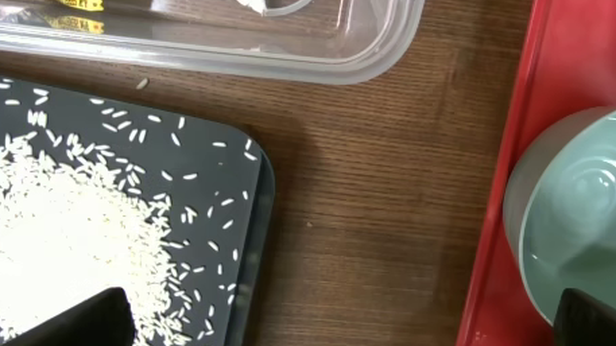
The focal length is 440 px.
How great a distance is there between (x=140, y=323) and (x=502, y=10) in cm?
24.5

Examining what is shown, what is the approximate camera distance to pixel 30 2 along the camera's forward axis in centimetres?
19.3

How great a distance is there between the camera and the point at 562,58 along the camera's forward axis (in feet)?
0.669

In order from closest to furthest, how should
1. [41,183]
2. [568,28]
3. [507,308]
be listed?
1. [568,28]
2. [41,183]
3. [507,308]

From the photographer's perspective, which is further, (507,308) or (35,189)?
(507,308)

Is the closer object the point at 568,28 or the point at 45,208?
the point at 568,28

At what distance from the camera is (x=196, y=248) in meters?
0.231

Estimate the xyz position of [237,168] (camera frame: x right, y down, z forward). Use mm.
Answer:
(-34, -2, 219)

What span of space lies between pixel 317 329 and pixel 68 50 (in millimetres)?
189

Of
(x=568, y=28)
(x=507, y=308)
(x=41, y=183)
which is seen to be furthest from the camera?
(x=507, y=308)

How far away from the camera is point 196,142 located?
8.47 inches

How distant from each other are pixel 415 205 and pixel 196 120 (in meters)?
0.119

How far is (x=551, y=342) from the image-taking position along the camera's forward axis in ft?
0.821

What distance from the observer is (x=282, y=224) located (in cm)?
23.1

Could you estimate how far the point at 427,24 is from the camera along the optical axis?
0.202m

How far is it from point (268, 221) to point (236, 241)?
20 millimetres

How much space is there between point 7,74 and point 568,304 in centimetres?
23.7

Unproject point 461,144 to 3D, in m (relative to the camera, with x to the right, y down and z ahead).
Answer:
(0.079, -0.015, 0.219)

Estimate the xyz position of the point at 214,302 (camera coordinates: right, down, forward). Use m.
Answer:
(-0.049, 0.069, 0.241)

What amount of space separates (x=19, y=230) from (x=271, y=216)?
123 millimetres

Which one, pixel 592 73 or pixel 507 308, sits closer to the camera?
pixel 592 73

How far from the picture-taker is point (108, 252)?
23.2 centimetres

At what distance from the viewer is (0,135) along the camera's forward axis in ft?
0.703
